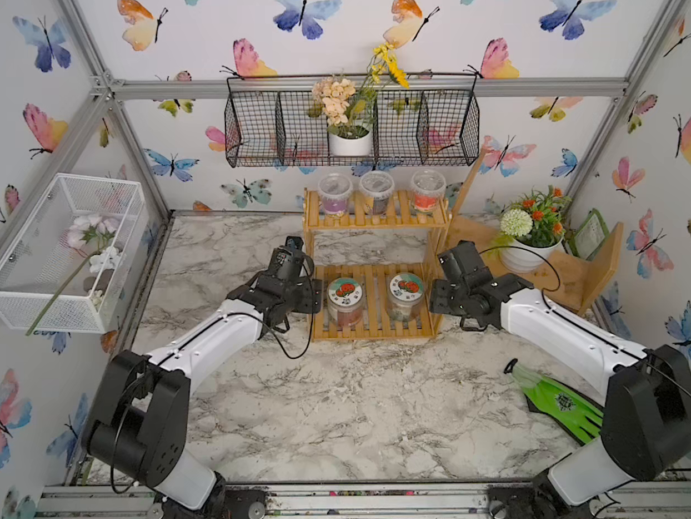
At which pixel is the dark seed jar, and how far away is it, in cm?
(378, 184), 81.6 cm
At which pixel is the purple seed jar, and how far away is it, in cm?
(334, 189), 80.5 cm
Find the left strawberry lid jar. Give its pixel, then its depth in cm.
(344, 295), 92.5 cm
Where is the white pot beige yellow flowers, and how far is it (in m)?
(347, 104), 0.838 m
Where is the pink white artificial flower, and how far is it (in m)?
(88, 233), 0.756 m
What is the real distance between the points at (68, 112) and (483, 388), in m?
1.05
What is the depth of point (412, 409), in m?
0.88
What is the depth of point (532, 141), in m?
1.08
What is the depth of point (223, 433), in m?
0.85
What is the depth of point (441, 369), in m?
0.94
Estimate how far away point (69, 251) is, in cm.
75.1
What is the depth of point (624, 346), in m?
0.49
